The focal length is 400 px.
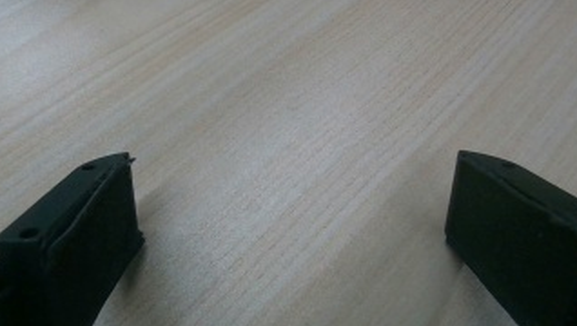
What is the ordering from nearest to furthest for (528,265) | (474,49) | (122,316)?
(528,265) < (122,316) < (474,49)

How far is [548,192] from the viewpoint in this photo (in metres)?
0.07

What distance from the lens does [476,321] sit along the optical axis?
99 millimetres

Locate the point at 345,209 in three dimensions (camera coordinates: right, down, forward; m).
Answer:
(0.015, 0.012, 0.109)

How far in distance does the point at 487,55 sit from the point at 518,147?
0.04 m

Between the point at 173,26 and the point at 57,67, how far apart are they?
41mm

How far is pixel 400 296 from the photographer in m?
0.10

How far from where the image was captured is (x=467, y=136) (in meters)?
0.12

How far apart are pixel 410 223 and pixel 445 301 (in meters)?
0.02

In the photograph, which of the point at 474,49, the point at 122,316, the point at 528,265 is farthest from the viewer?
the point at 474,49

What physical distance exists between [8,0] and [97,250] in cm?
12.1

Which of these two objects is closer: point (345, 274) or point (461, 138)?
point (345, 274)

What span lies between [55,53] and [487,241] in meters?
0.14

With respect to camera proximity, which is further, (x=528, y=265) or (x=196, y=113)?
(x=196, y=113)

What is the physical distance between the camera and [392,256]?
0.10m

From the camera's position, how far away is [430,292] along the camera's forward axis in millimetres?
101

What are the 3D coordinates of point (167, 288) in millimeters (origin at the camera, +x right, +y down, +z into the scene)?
(-30, 31, 96)

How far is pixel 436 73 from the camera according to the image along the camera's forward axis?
0.13 metres

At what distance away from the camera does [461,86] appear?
0.13 m

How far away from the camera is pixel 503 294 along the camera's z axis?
79 mm

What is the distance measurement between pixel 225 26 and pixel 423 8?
0.07m

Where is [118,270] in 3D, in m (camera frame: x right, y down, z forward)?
(-0.037, 0.023, 0.084)

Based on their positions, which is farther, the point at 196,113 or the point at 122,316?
the point at 196,113
